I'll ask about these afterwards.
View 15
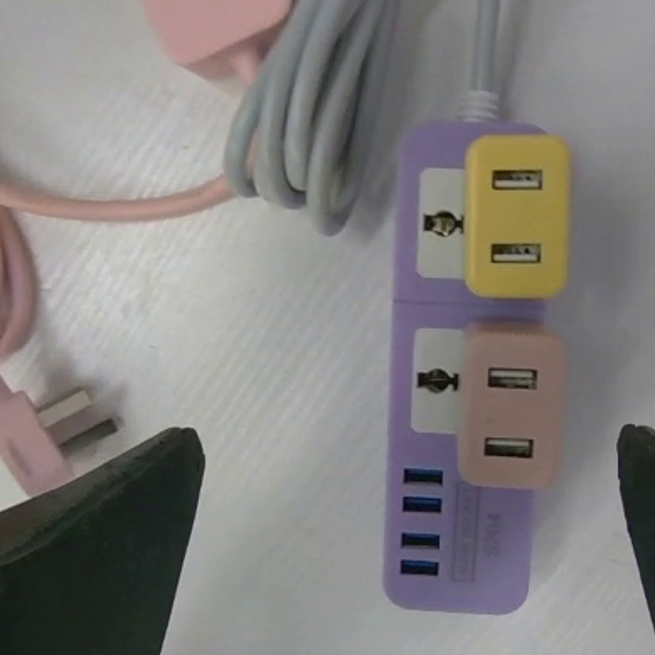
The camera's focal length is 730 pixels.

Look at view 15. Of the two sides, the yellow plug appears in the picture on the right.
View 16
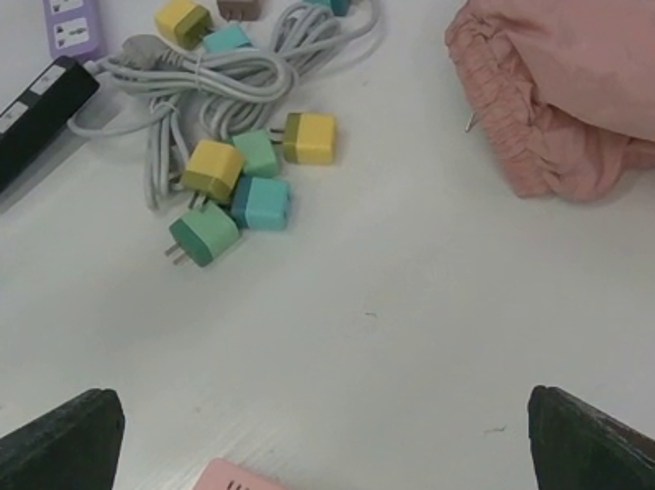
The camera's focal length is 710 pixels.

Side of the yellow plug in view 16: left.
